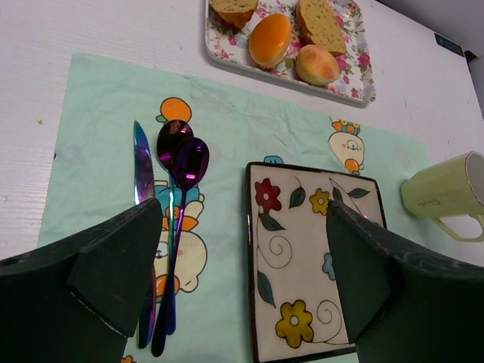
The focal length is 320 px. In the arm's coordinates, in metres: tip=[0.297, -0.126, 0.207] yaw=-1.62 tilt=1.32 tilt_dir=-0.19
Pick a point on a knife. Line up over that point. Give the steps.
Knife: at (143, 171)
Where the gripper would land: (149, 255)
Offset right in the image ≈ -0.017 m
Offset up in the image ≈ 0.081 m
Image right, in the arm's axes = (cos(yaw), sin(yaw)) = (cos(-1.62), sin(-1.62)) = (-0.049, -0.999)
Image up, in the arm's axes = (-sin(yaw), cos(yaw)) = (0.999, -0.049)
Move = offset right × image right + offset up × image up = -0.017 × (-0.049, -0.999) + 0.081 × (0.999, -0.049) = (0.082, 0.013) m
Target = tip + move = (0.297, -0.126) + (0.082, 0.013) = (0.379, -0.113) m
Length of the move = √(0.082² + 0.013²) = 0.083 m
Lined up before the move (within 0.02 m)? 0.083 ≥ 0.02, so no
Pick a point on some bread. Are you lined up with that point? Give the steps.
Bread: at (320, 29)
Where the gripper would land: (149, 255)
Offset right in the image ≈ 0.200 m
Offset up in the image ≈ 0.346 m
Image right, in the arm's axes = (cos(yaw), sin(yaw)) = (cos(-1.62), sin(-1.62)) = (-0.049, -0.999)
Image up, in the arm's axes = (-sin(yaw), cos(yaw)) = (0.999, -0.049)
Move = offset right × image right + offset up × image up = 0.200 × (-0.049, -0.999) + 0.346 × (0.999, -0.049) = (0.336, -0.217) m
Target = tip + move = (0.297, -0.126) + (0.336, -0.217) = (0.633, -0.343) m
Length of the move = √(0.336² + (-0.217)²) = 0.400 m
Lined up (within 0.02 m)? 0.400 ≥ 0.02, so no
